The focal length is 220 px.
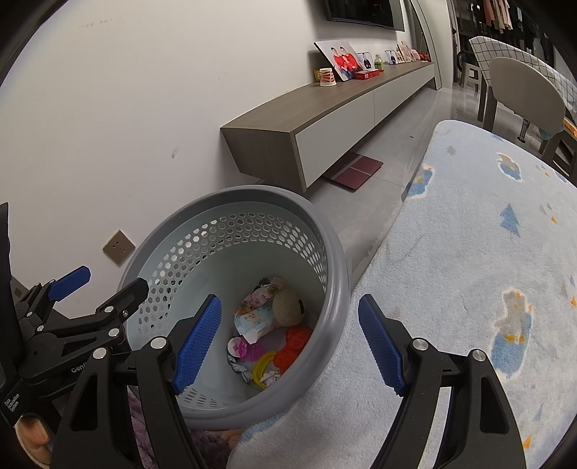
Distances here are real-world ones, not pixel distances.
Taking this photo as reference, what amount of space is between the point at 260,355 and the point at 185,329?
12.83 inches

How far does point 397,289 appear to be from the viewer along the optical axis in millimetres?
162

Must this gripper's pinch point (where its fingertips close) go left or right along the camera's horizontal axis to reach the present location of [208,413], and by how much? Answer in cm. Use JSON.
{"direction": "left", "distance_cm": 5.7}

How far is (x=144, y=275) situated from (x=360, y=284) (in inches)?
10.21

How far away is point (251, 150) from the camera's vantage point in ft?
2.142

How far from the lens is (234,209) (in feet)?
0.914

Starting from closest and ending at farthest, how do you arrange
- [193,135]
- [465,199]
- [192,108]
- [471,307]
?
[471,307], [465,199], [192,108], [193,135]

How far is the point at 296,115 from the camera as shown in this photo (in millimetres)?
568

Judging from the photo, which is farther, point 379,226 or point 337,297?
point 379,226

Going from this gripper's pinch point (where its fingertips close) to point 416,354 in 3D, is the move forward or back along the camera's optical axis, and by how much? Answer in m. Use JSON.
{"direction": "back", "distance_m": 0.065}

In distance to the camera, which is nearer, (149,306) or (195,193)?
(149,306)

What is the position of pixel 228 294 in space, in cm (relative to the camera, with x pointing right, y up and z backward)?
(-10.8, -8.5, -37.6)

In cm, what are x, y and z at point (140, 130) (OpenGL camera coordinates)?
(-42.4, 33.0, -46.0)

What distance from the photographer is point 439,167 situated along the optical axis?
0.239m

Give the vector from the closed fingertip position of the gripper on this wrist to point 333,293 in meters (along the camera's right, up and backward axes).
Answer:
(0.029, 0.004, -0.022)

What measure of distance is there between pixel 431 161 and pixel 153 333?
0.440m

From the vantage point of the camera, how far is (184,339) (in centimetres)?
7.7

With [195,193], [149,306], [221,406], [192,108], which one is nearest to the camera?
[221,406]

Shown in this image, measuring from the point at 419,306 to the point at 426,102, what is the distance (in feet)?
7.454

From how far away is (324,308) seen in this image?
0.146 meters

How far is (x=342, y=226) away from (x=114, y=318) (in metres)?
0.758

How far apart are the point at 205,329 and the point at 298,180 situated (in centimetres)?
57.6

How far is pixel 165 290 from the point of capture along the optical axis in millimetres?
277

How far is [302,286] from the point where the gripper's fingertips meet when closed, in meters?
0.195

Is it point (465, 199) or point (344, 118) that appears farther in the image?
point (344, 118)

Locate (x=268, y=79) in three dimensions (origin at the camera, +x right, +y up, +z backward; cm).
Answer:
(-8.1, 65.1, -68.1)

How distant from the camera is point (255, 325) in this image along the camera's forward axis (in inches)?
13.93
